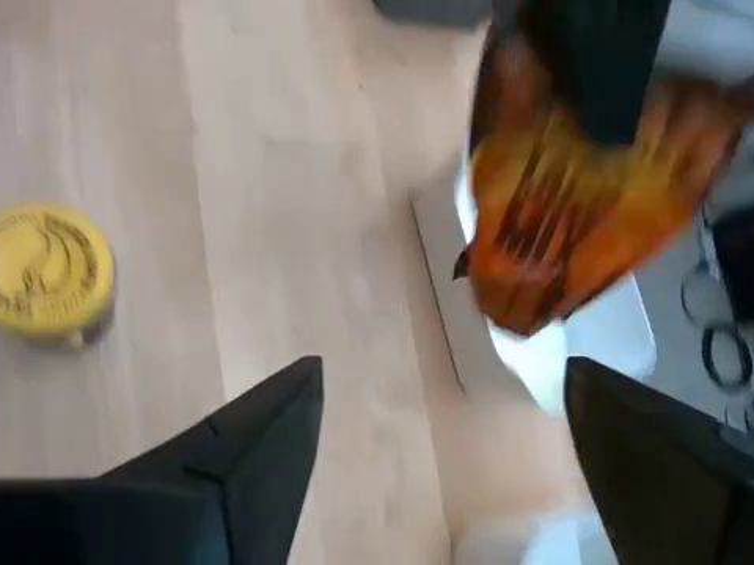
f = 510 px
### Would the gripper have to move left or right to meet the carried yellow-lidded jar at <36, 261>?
left

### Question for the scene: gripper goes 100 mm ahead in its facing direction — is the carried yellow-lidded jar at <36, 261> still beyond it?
no

